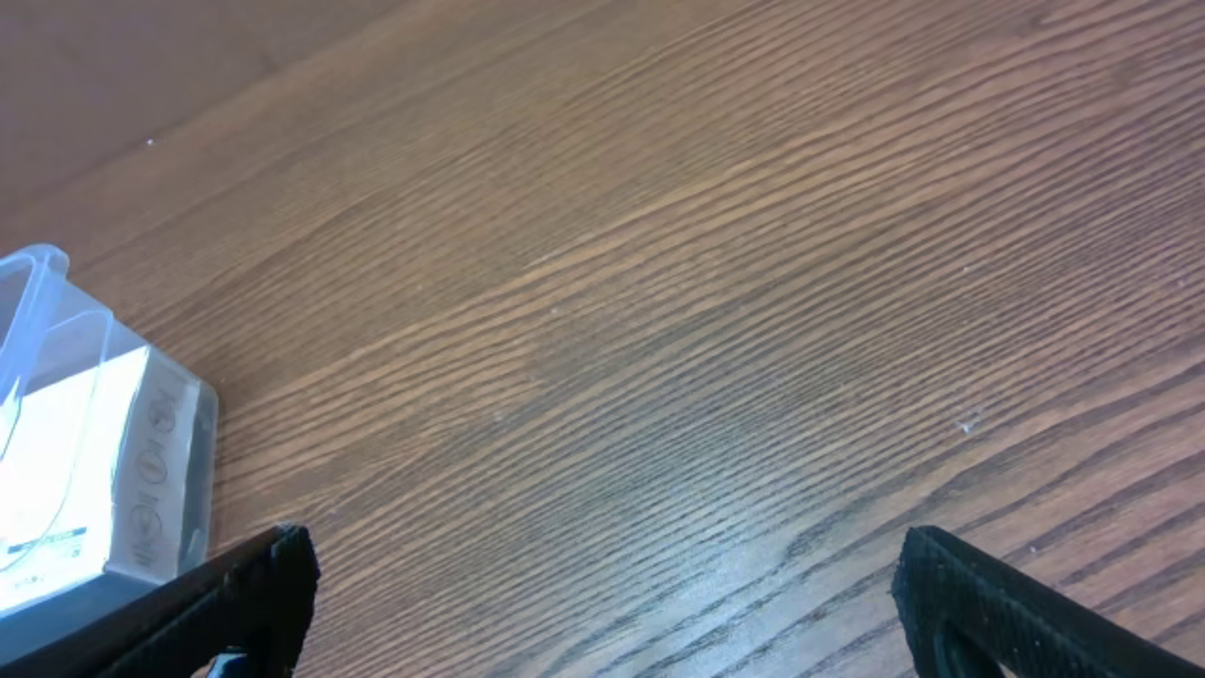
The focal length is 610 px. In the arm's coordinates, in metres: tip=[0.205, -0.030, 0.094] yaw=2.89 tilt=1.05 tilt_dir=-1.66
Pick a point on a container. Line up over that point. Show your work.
Container: at (106, 411)
Spot straight below the gripper: (700, 654)
Offset right in the image ≈ -0.242 m
Offset up in the image ≈ 0.095 m
Image right, in the arm's axes = (cos(yaw), sin(yaw)) = (cos(2.89), sin(2.89)) = (-0.969, 0.249)
Image up, in the arm's axes = (-sin(yaw), cos(yaw)) = (-0.249, -0.969)
Move = offset right × image right + offset up × image up = -0.242 × (-0.969, 0.249) + 0.095 × (-0.249, -0.969) = (0.211, -0.152) m
Target = tip + move = (0.205, -0.030) + (0.211, -0.152) = (0.416, -0.182) m
Length of the move = √(0.211² + (-0.152)²) = 0.260 m
Lined up before moving (within 0.02 m)? 0.260 ≥ 0.02, so no
